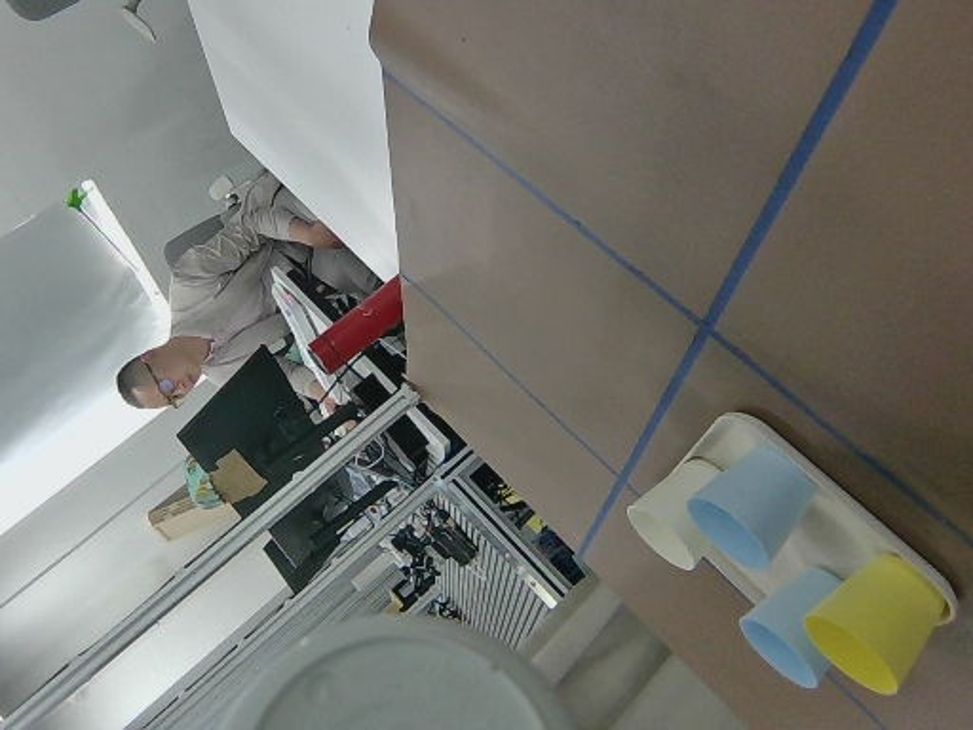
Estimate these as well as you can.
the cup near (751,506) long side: 10 cm
